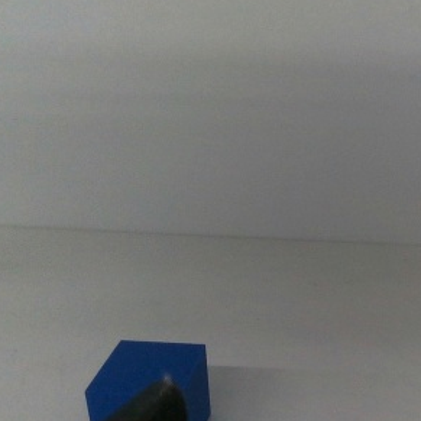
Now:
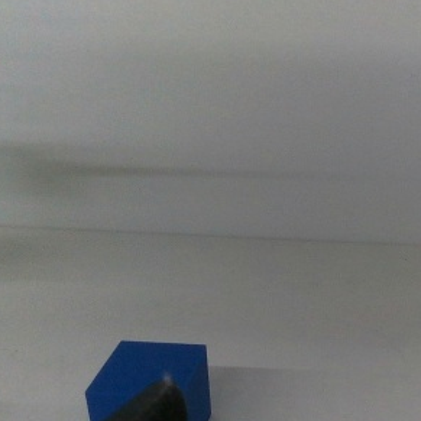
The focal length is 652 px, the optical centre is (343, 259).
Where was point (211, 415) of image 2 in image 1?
[211, 415]
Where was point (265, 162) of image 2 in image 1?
[264, 162]
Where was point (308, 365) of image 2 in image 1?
[308, 364]
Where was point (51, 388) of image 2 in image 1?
[50, 387]
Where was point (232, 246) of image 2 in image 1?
[231, 246]
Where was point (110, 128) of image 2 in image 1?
[109, 127]
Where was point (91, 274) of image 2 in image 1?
[90, 273]
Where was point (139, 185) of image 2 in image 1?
[138, 185]
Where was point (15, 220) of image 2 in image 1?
[13, 220]
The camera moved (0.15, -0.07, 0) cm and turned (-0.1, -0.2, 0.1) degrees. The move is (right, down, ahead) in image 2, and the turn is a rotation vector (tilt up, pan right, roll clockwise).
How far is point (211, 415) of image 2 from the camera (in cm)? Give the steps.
In image 1: (211, 415)
Lens distortion: small
With the camera's turn undone = (211, 415) rotated by (0.1, 0.2, -0.1) degrees = (214, 414)
Disparity in x = 214 − 211 = 3 px, too small to triangulate
Depth by eye ≈ 41.0 cm
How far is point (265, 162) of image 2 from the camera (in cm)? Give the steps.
In image 1: (264, 162)
Lens distortion: small
With the camera's turn undone = (264, 162) rotated by (0.1, 0.2, -0.1) degrees = (266, 161)
Disparity in x = 266 − 265 = 1 px, too small to triangulate
Depth by eye ≈ 63.0 cm
